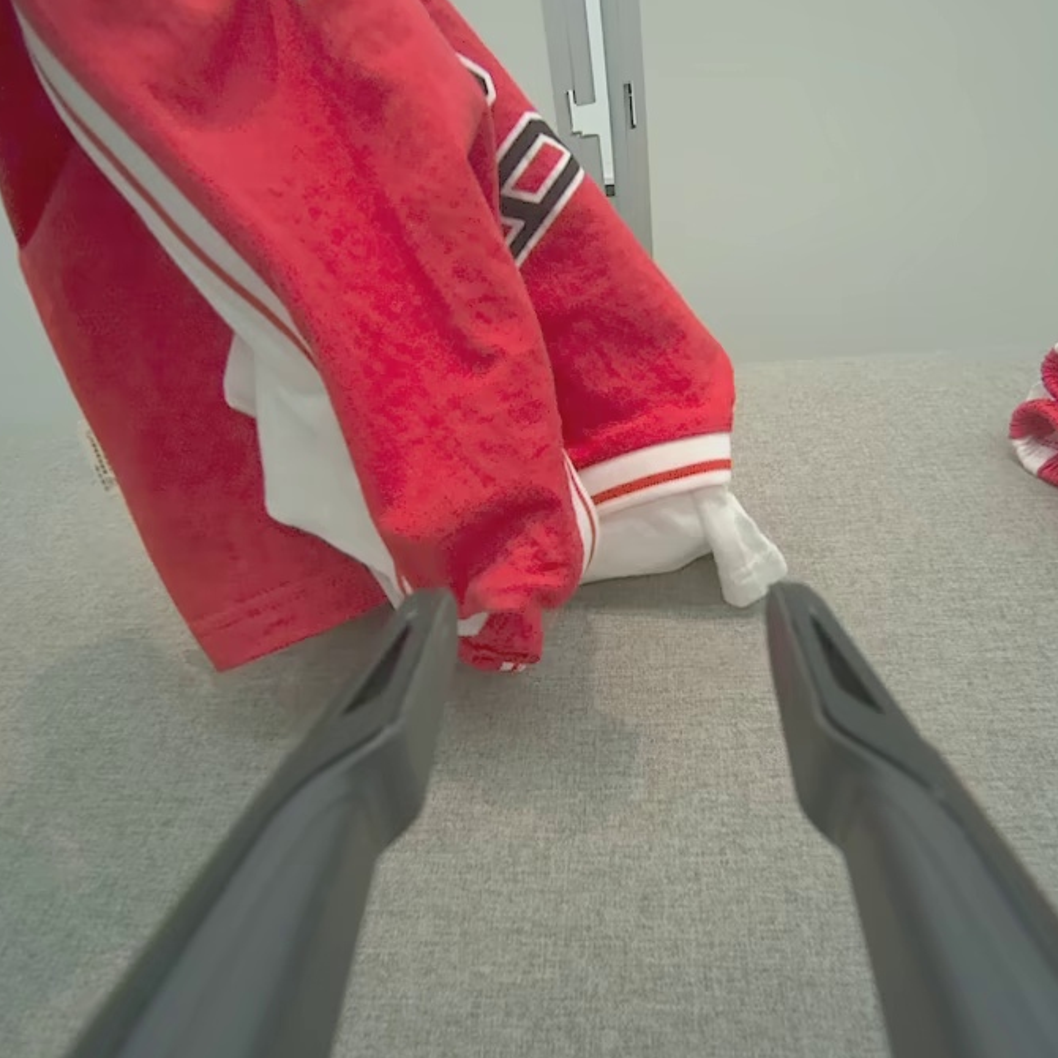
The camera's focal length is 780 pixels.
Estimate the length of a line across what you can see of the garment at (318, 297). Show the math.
Actual span ≈ 15.7 cm
Edges: (70, 375), (608, 208)
Span in the image = sqrt((608 - 70)^2 + (375 - 208)^2) = 563 px
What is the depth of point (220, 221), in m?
0.166
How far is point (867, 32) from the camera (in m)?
0.645
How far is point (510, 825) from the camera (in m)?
0.227
